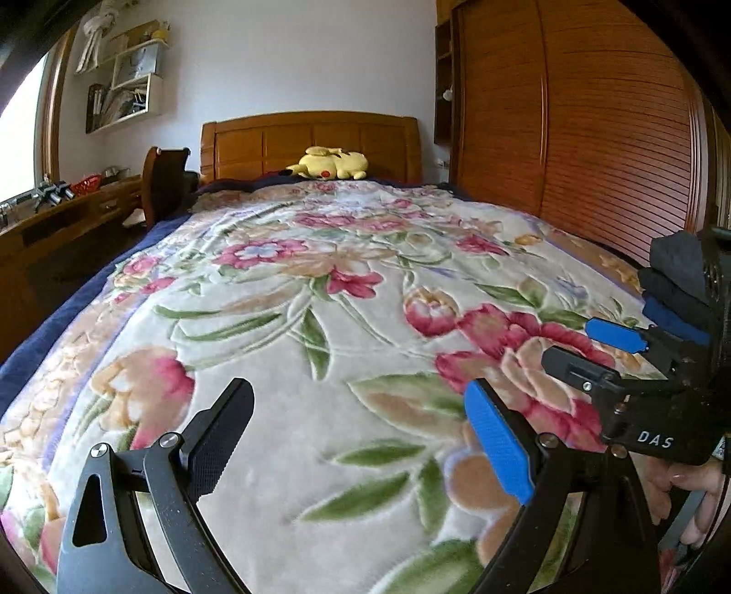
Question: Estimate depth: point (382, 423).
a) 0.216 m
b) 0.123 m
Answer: a

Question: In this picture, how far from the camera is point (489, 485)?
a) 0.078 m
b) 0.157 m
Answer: b

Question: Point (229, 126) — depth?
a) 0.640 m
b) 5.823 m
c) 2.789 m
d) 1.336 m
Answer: d

